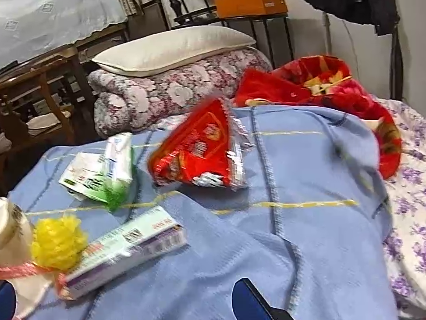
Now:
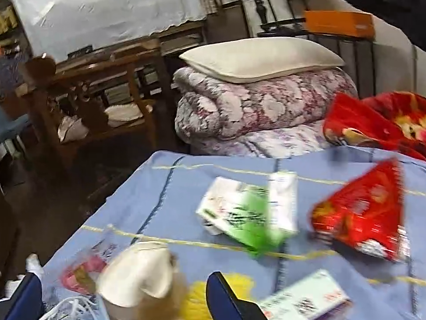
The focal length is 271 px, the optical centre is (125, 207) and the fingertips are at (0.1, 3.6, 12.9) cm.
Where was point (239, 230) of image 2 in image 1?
[96, 191]
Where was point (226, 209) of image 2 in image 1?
[86, 176]
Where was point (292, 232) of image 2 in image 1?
[128, 181]
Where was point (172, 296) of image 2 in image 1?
[22, 241]
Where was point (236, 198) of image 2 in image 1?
[97, 167]
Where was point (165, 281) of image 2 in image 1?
[3, 221]
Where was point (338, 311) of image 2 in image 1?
[167, 235]
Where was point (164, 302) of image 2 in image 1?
[7, 240]
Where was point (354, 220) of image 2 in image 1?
[185, 158]
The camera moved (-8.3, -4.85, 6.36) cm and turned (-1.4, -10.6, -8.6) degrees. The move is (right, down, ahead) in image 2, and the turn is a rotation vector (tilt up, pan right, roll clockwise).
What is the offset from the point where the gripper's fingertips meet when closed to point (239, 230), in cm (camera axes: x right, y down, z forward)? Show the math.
Match in image 1: (96, 191)
Lens distortion: too large to triangulate
Depth by eye ≈ 24.4 cm
Right of the camera ≈ 11.1 cm
Down from the camera ≈ 2.3 cm
From the fingertips = (right, down, depth) - fingertips = (11.1, 2.3, 24.4) - (0.1, 3.6, 12.9) = (11.0, -1.3, 11.5) cm
Is that point where the fingertips would close? no
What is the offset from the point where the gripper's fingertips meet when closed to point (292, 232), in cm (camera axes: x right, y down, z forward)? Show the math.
Match in image 1: (128, 181)
Lens distortion: too large to triangulate
Depth by eye ≈ 19.2 cm
Right of the camera ≈ 13.8 cm
Down from the camera ≈ 2.1 cm
From the fingertips = (right, down, depth) - fingertips = (13.8, 2.1, 19.2) - (0.1, 3.6, 12.9) = (13.7, -1.5, 6.3) cm
Is that point where the fingertips would close? no
